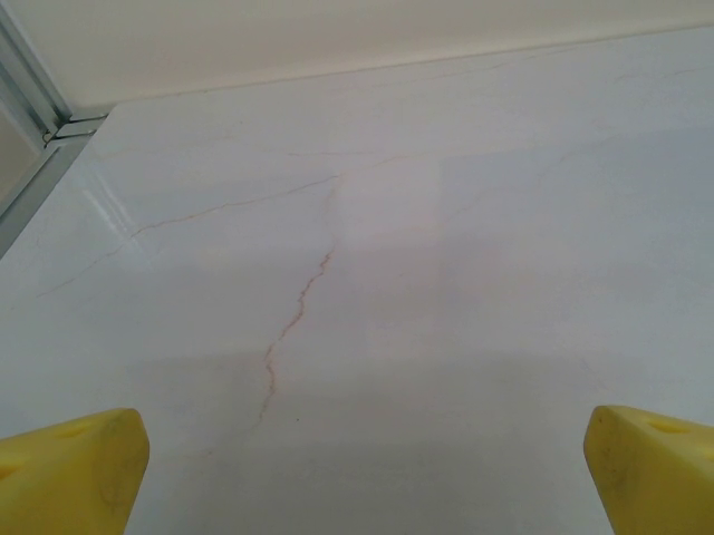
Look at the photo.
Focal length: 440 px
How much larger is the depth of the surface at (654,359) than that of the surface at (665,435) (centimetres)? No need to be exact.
Approx. 10 cm.

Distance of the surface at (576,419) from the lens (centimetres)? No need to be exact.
Approx. 16 cm.

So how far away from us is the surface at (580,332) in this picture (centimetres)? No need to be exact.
Approx. 19 cm.

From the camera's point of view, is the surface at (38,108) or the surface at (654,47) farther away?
The surface at (38,108).

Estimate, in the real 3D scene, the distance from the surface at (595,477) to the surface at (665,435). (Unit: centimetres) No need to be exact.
Approx. 2 cm.

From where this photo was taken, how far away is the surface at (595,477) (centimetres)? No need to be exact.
Approx. 9 cm.

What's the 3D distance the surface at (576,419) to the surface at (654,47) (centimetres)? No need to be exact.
Approx. 34 cm.

